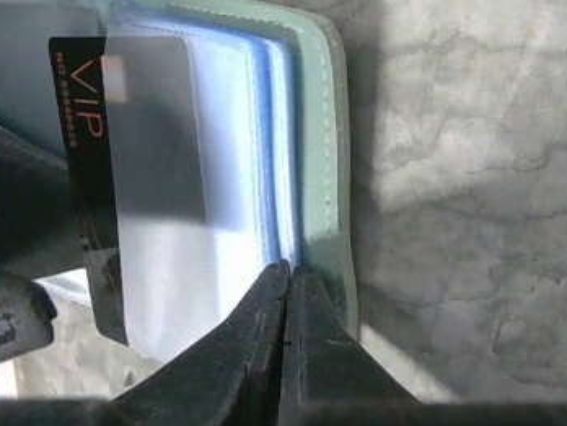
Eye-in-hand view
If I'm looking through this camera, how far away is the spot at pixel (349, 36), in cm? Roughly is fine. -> 13 cm
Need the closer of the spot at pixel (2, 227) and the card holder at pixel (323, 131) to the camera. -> the card holder at pixel (323, 131)
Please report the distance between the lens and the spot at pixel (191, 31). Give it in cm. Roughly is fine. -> 15 cm
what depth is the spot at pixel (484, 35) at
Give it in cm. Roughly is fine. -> 11 cm
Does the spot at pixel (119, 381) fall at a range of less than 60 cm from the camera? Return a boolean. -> true
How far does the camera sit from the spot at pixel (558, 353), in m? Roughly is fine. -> 0.11 m
